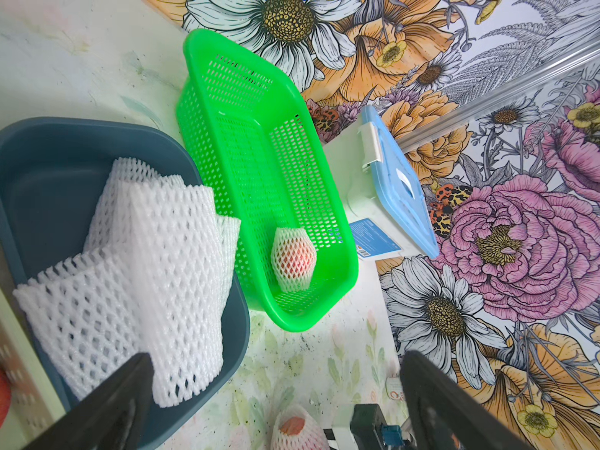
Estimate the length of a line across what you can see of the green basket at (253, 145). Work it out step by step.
Physical size ≈ 37.6 cm
Edge pixels: (207, 30), (322, 317)
Size in pixels = √((322 − 207)² + (317 − 30)²) = 309 px
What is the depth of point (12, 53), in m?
0.25
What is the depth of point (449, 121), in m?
0.78
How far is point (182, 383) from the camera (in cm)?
17.6
